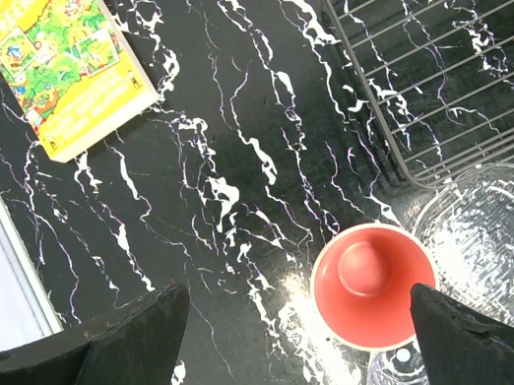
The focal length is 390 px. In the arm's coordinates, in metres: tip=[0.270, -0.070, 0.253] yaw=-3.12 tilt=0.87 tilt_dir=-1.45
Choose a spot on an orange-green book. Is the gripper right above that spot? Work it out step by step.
Orange-green book: at (73, 73)
Going straight down, the gripper lands at: (322, 268)
Error right in the image ≈ -0.268 m
Error up in the image ≈ 0.189 m
Image right, in the arm's axes = (cos(yaw), sin(yaw)) = (cos(-3.12), sin(-3.12)) = (-1.000, -0.022)
Image up, in the arm's axes = (-sin(yaw), cos(yaw)) = (0.022, -1.000)
Move = error right × image right + error up × image up = -0.268 × (-1.000, -0.022) + 0.189 × (0.022, -1.000) = (0.272, -0.183) m
Target = tip + move = (0.270, -0.070) + (0.272, -0.183) = (0.542, -0.253) m
Length of the move = √(0.272² + (-0.183)²) = 0.328 m
Lined up (within 0.02 m)? 0.328 ≥ 0.02, so no
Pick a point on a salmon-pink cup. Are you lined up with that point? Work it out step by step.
Salmon-pink cup: at (366, 271)
Going straight down, the gripper lands at: (322, 268)
Error right in the image ≈ 0.036 m
Error up in the image ≈ -0.012 m
Image right, in the arm's axes = (cos(yaw), sin(yaw)) = (cos(-3.12), sin(-3.12)) = (-1.000, -0.022)
Image up, in the arm's axes = (-sin(yaw), cos(yaw)) = (0.022, -1.000)
Move = error right × image right + error up × image up = 0.036 × (-1.000, -0.022) + (-0.012) × (0.022, -1.000) = (-0.036, 0.011) m
Target = tip + move = (0.270, -0.070) + (-0.036, 0.011) = (0.234, -0.059) m
Length of the move = √((-0.036)² + 0.011²) = 0.038 m
Lined up (within 0.02 m)? 0.038 ≥ 0.02, so no
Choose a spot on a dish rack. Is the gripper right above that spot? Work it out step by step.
Dish rack: at (474, 83)
Going straight down, the gripper lands at: (322, 268)
Error right in the image ≈ 0.138 m
Error up in the image ≈ 0.174 m
Image right, in the arm's axes = (cos(yaw), sin(yaw)) = (cos(-3.12), sin(-3.12)) = (-1.000, -0.022)
Image up, in the arm's axes = (-sin(yaw), cos(yaw)) = (0.022, -1.000)
Move = error right × image right + error up × image up = 0.138 × (-1.000, -0.022) + 0.174 × (0.022, -1.000) = (-0.134, -0.177) m
Target = tip + move = (0.270, -0.070) + (-0.134, -0.177) = (0.136, -0.247) m
Length of the move = √((-0.134)² + (-0.177)²) = 0.222 m
Lined up (within 0.02 m)? 0.222 ≥ 0.02, so no
